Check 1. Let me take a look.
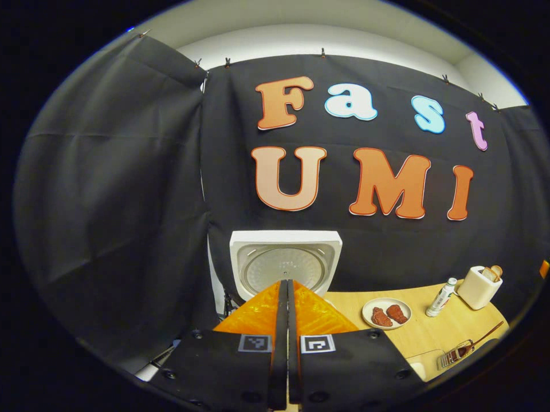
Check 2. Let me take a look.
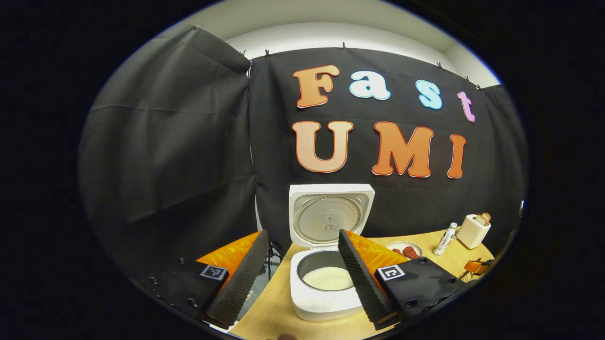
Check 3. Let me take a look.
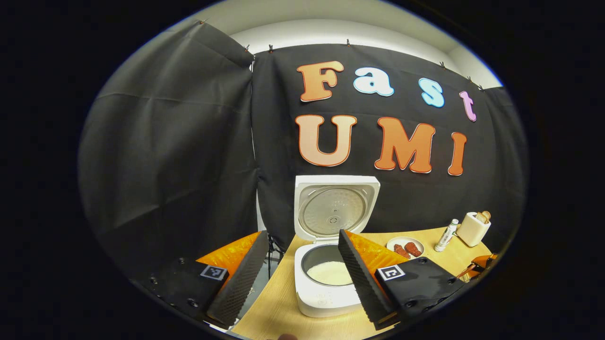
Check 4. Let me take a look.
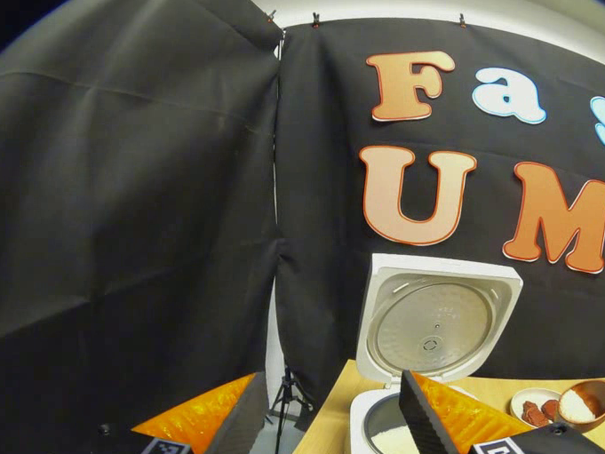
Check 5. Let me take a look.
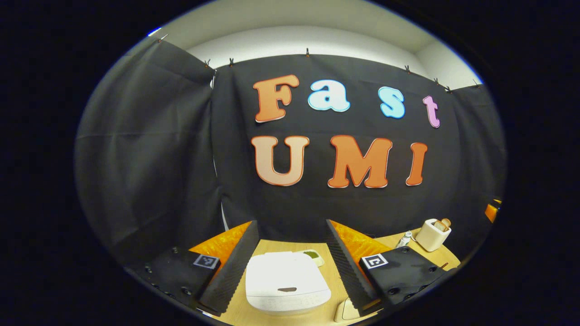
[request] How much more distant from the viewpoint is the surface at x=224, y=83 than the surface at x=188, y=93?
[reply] I'd say 8.3 in.
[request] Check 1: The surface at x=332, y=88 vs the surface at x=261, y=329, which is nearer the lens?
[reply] Should be the surface at x=261, y=329.
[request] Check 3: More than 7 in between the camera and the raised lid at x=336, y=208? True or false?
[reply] true
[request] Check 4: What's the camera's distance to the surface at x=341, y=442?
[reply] Depth: 15.3 in.
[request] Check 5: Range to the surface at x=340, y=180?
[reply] Approximately 29.3 in.
